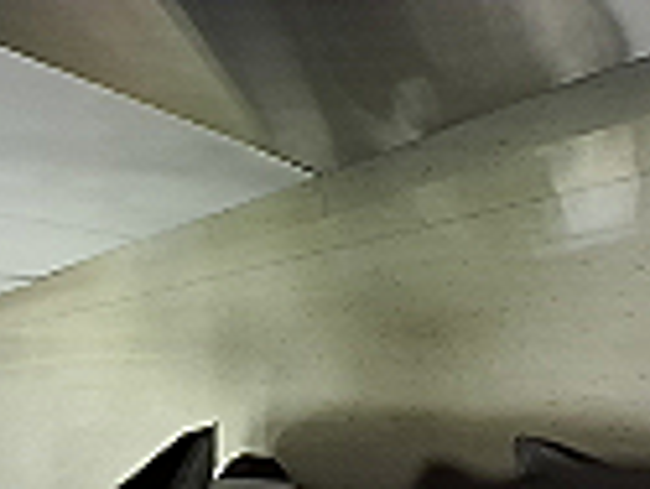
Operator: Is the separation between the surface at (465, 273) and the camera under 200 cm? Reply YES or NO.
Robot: YES
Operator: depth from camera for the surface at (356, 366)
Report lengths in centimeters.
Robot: 77.6 cm
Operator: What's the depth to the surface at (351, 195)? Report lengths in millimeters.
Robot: 822 mm
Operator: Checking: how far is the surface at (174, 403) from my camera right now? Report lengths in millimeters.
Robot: 1023 mm
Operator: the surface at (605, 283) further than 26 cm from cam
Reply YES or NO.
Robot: YES
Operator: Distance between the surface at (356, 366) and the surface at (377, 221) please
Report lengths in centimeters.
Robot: 24.3 cm
